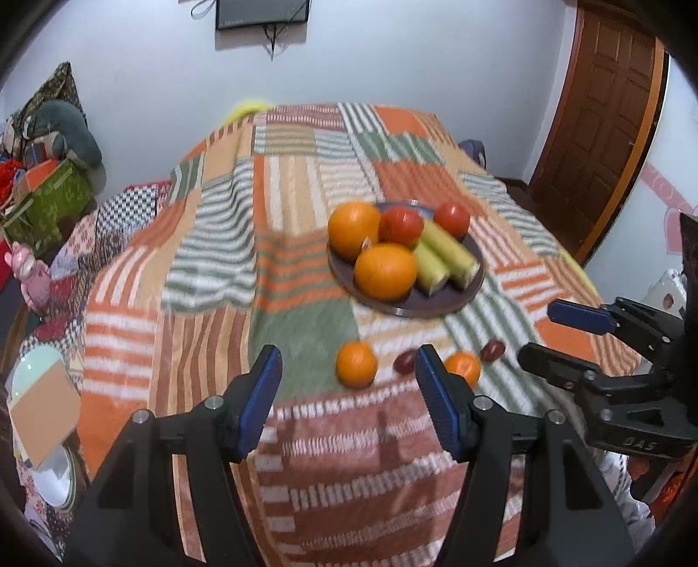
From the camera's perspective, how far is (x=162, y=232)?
33.5cm

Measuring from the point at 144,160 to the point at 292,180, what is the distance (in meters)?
1.21

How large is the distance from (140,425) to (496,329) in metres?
0.30

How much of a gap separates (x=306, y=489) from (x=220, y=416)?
0.13 meters

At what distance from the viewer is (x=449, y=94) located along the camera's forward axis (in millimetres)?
1219

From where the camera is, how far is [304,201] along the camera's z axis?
397mm

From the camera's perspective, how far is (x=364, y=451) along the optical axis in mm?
176

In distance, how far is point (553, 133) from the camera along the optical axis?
1.41 meters

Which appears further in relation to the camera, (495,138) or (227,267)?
(495,138)

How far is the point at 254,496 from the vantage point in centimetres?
13.6

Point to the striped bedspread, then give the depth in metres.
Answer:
(209, 271), 0.286 metres

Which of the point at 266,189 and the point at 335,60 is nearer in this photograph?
the point at 266,189

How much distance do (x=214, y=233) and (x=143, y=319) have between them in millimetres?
168

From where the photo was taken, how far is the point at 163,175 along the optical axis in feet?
3.56

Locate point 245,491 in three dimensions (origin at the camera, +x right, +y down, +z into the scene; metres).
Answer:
(-0.076, 0.152, 0.139)

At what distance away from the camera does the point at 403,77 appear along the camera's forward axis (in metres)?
1.10

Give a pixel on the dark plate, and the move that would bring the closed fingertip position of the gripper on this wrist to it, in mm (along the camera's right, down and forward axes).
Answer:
(405, 307), offset (56, -9, 135)

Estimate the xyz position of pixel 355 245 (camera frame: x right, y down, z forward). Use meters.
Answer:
(0.006, -0.039, 0.286)
